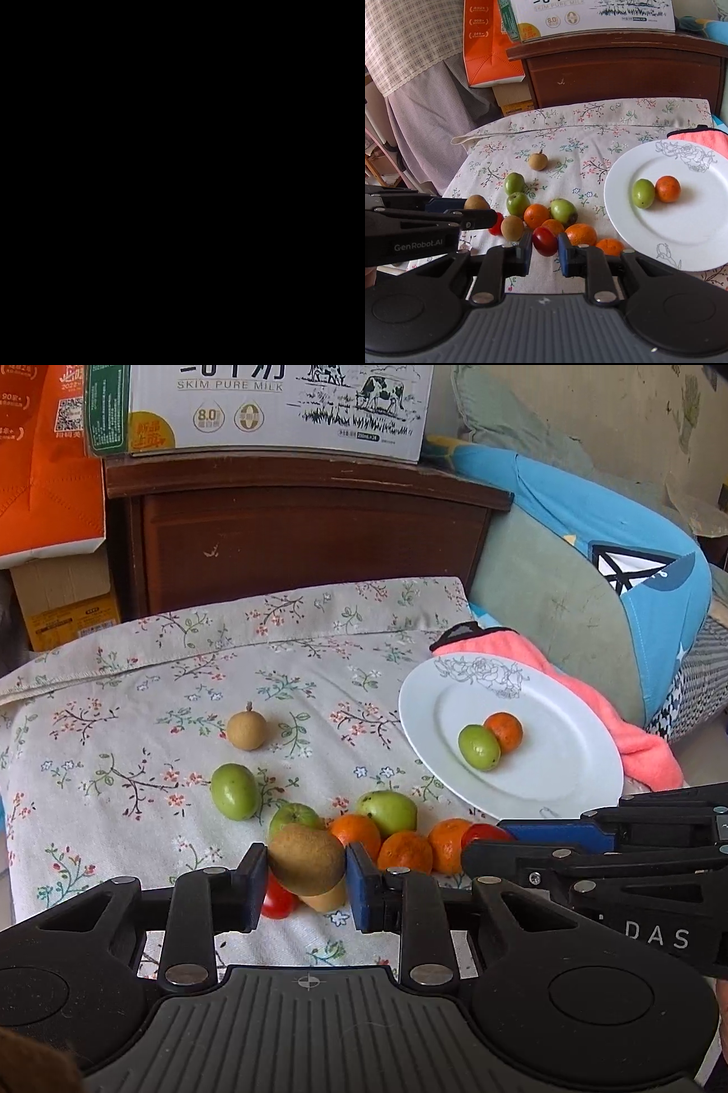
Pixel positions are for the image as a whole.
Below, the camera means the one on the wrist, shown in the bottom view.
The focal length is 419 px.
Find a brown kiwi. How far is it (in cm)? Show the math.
Position in the image: (305, 860)
Opposite edges: (305, 826), (305, 896)
Span in pixels = 896 - 826 = 70 px
Real span ≈ 2.5 cm
Distance from the camera = focal length * real span / span in pixels = 419 * 2.5 / 70 = 15.0 cm
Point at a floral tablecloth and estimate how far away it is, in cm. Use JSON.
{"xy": [131, 724], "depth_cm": 28.7}
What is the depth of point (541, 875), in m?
0.125
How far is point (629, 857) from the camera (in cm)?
10.3
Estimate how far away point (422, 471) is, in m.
0.368
